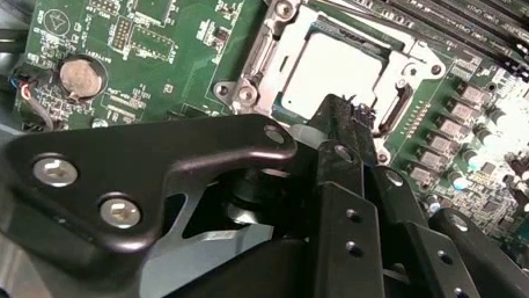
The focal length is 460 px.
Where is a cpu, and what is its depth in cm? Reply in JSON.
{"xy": [338, 68], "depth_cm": 22.4}
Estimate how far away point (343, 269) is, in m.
0.078
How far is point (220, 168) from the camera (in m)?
0.099
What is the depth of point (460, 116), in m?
0.238
